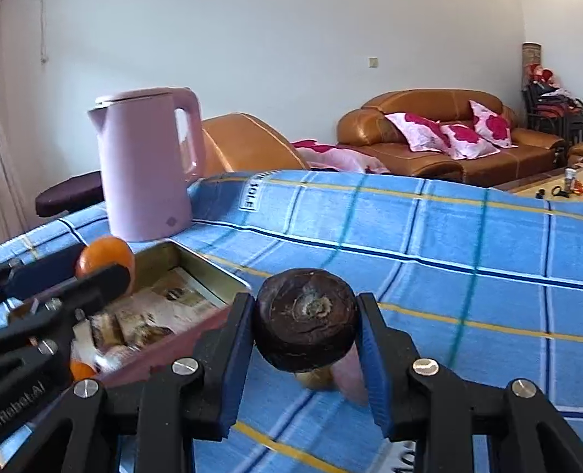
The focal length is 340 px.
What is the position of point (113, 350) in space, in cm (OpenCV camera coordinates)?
(-12.8, 8.3, 20.9)

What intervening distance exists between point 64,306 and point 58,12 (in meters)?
2.52

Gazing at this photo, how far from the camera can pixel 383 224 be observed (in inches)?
14.75

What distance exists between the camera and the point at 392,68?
8.321 ft

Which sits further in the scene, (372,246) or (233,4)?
(233,4)

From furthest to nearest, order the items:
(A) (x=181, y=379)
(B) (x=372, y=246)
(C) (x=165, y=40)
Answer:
(C) (x=165, y=40)
(B) (x=372, y=246)
(A) (x=181, y=379)

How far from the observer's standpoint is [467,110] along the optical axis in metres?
2.59

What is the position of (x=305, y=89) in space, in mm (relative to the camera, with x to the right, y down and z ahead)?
(101, -1098, 2355)

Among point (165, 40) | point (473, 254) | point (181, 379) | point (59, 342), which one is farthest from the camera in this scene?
point (165, 40)

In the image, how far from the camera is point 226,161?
3.820ft

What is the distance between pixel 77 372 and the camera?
0.19 metres

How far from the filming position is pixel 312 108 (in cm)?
242.9

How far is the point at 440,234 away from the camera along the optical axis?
340 mm

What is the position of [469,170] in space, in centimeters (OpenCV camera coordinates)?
(115.9, -41.6, 194.8)

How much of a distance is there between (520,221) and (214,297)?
0.32 m

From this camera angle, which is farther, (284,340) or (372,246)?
(372,246)

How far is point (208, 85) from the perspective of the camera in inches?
82.38

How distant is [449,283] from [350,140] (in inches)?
88.62

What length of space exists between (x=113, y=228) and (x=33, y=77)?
2.10 m

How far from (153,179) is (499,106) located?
346.9cm

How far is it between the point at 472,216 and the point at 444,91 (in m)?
2.80

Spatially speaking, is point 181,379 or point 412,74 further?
point 412,74

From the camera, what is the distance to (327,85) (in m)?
2.40
